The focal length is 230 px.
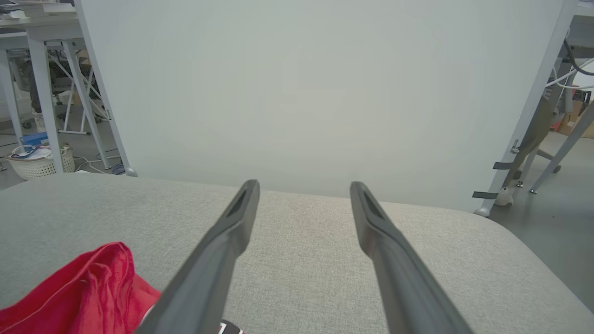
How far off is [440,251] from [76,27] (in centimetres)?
125.1

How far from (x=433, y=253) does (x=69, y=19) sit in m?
1.23

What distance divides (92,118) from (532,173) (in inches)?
107.85

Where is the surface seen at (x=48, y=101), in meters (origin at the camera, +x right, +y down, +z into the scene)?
(-1.112, -0.291, 0.970)

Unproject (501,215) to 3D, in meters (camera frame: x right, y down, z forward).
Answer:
(0.965, 0.228, 1.033)

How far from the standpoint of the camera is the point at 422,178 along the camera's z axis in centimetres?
63.9

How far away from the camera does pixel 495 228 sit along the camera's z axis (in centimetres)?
39.7

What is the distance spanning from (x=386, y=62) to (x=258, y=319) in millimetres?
563

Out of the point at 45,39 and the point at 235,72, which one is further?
the point at 45,39

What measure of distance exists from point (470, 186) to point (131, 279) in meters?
0.77

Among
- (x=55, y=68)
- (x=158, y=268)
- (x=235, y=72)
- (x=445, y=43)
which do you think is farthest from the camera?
(x=55, y=68)

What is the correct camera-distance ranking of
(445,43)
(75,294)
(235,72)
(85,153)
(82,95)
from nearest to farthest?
(75,294) < (445,43) < (235,72) < (82,95) < (85,153)

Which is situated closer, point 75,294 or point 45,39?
point 75,294

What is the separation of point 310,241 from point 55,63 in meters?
2.92

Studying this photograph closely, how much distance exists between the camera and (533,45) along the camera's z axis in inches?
18.14

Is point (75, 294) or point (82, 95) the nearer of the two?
point (75, 294)

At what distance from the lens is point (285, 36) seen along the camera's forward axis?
1.805 ft

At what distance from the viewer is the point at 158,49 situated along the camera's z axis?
0.62 meters

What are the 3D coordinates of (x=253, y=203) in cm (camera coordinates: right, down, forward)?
(-1.7, 1.6, 9.5)

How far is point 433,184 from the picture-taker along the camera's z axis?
64.0 cm

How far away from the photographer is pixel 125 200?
1.384ft

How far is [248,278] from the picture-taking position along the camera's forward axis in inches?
10.78

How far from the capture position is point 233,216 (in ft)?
0.27
